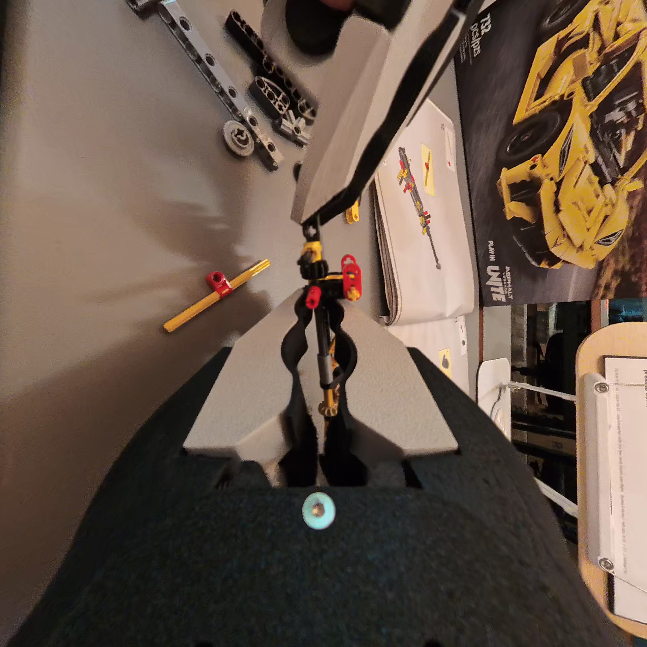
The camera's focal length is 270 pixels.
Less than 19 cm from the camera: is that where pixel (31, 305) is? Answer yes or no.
yes
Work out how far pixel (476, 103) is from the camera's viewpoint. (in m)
0.371 m
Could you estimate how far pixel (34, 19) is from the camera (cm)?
10.7 cm
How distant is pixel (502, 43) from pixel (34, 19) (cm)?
46.6 cm
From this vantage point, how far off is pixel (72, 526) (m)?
0.112 m
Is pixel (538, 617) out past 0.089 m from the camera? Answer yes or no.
no
